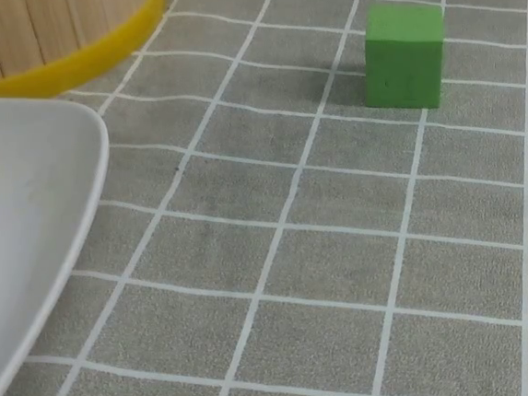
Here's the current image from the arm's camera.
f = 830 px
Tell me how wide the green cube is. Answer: 1.3 in.
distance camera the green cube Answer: 13.8 in.
